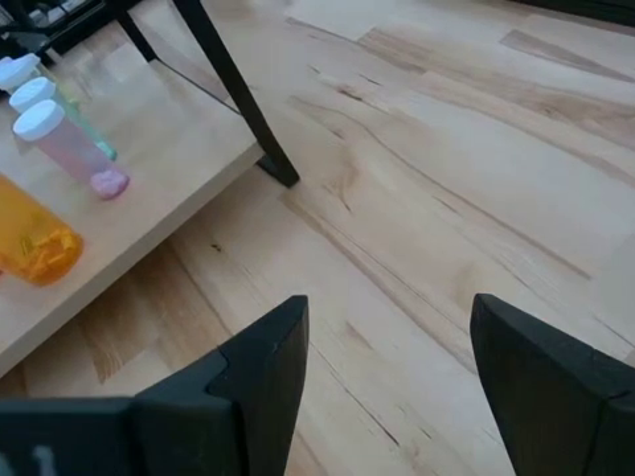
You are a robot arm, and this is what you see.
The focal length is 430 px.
Depth of the pale round cap at pixel column 36, row 90 from the viewer? Measure in mm. Use a full sentence. -> The z-distance from the camera to the pale round cap at pixel column 36, row 90 is 259 millimetres.
Give the vertical distance between the gripper's pointing direction and the white bottle cap at pixel column 42, row 118 in the hand-mounted camera view. Measure in mm. Use a full sentence. -> In end-effector coordinates, the vertical delta from the gripper's pointing axis to the white bottle cap at pixel column 42, row 118 is 35 millimetres up.
alignment move for the pale round cap at pixel column 36, row 90? Measure in mm. Use a full sentence. -> Before approaching the pale round cap at pixel column 36, row 90, the arm must first move 200 millimetres left and 49 millimetres up.
Along the tool's pointing axis, how far past the tip is the white bottle cap at pixel column 42, row 118? Measure in mm. Use a full sentence. -> Measured along the approach axis, the fingertips are short of the white bottle cap at pixel column 42, row 118 by 148 millimetres.
You're trying to reach the white bottle cap at pixel column 42, row 118. Move left or right? Use a full sentence. -> To grasp the white bottle cap at pixel column 42, row 118, the jaws have to slide left.
